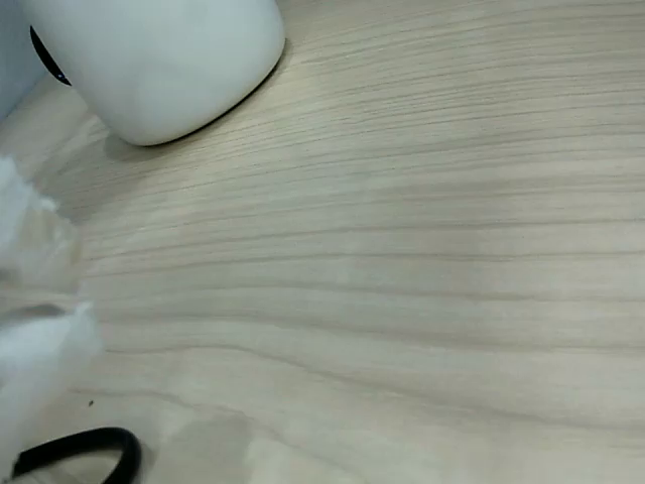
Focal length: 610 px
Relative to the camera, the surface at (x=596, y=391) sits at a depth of 86 millimeters.
